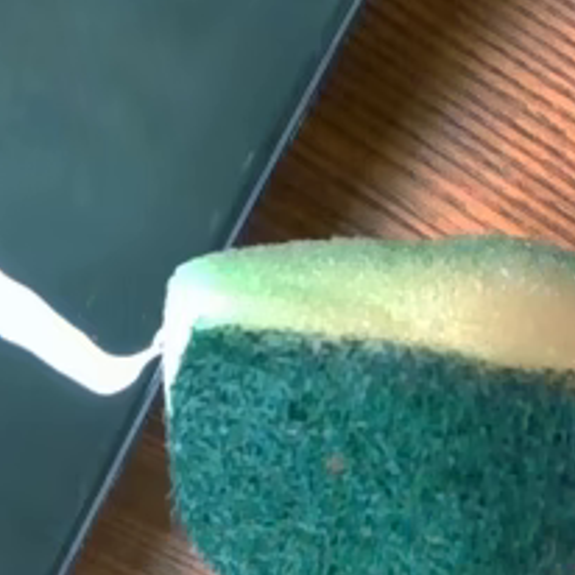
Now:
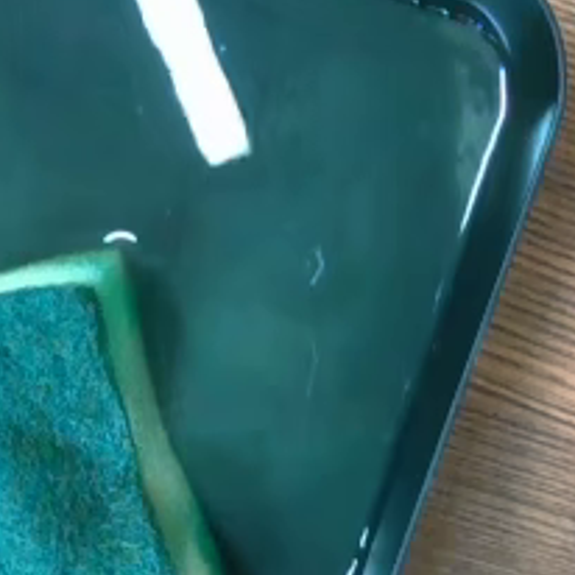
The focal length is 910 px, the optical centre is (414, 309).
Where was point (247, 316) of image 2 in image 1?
[83, 43]
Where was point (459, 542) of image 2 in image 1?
hidden
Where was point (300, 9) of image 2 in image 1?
out of view
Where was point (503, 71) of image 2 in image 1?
out of view
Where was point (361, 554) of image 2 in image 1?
hidden
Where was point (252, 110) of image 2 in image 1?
out of view
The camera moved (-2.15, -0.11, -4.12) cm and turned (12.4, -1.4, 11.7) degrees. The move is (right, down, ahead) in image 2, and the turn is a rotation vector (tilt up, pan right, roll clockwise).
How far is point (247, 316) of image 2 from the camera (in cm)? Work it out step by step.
In image 1: (83, 43)
Lens distortion: small
Corrected for the turn = (83, 43) rotated by (-12.4, 1.4, -11.7) degrees = (92, 314)
Disparity in x = 92 - 247 = -155 px
Pixels from centre = 92 - 414 = -322 px
Depth = (focal length * move right - pixels from centre * move ahead) / disparity = (910 * (-2.15) - (-322) * (-4.12)) / (-155) = (-1956.5 - 1326.64) / (-155) = -3283.14 / (-155) = 21.2 cm
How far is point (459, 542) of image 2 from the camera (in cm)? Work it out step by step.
In image 1: hidden, so can't triangulate
Depth ~ 21.6 cm
